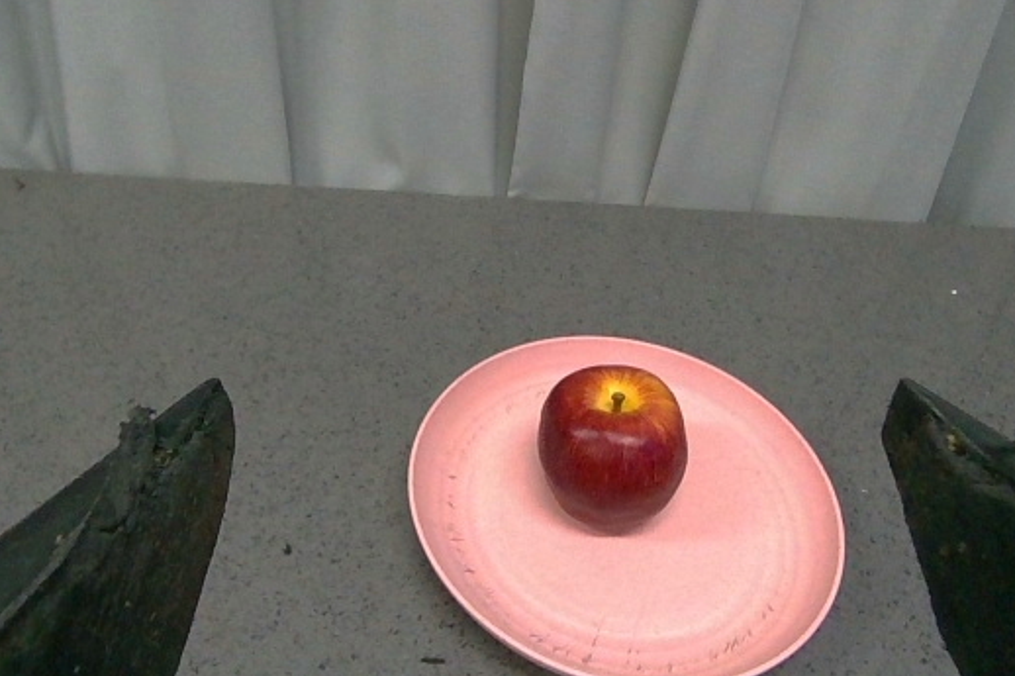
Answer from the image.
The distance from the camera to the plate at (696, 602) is 38.3 cm.
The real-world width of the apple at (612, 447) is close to 7.4 cm.
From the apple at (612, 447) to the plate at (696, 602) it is 9.0 cm.
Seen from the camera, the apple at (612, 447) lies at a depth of 37.7 cm.
